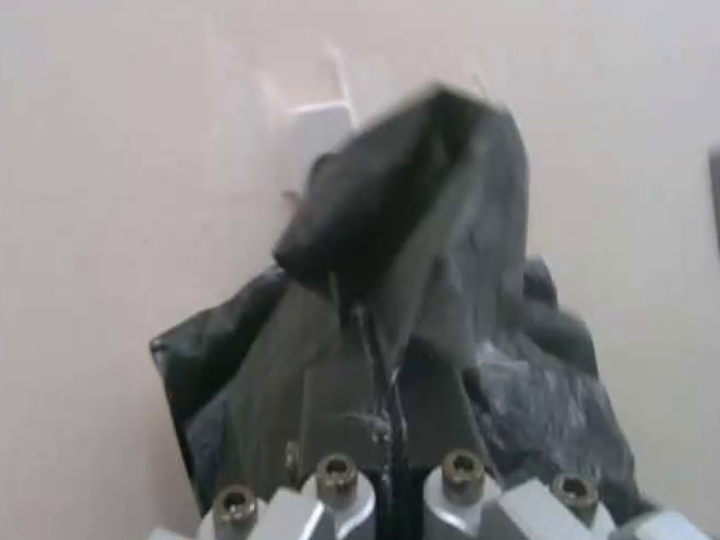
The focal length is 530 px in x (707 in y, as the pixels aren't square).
point (427, 59) range from camera: 40.0 centimetres
point (696, 203) to point (153, 404) depth separation: 26.4 centimetres
point (92, 527) depth (from camera): 28.9 centimetres
point (247, 68) z distance from camera: 33.6 centimetres
point (455, 14) depth: 41.5 centimetres
